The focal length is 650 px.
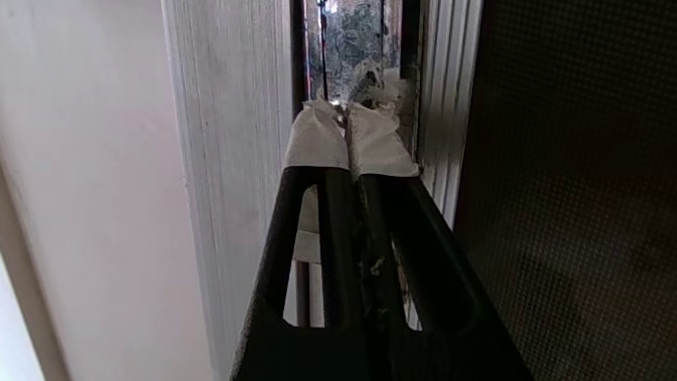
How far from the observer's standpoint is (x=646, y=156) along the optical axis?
136mm

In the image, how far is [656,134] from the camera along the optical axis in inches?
5.21

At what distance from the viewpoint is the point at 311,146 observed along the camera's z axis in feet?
0.375

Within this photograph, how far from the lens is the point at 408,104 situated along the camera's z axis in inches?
5.31

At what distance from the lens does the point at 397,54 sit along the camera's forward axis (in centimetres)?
13.0

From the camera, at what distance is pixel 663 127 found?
5.15 inches

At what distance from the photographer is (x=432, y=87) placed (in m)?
0.134

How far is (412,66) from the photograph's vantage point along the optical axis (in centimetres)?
13.1
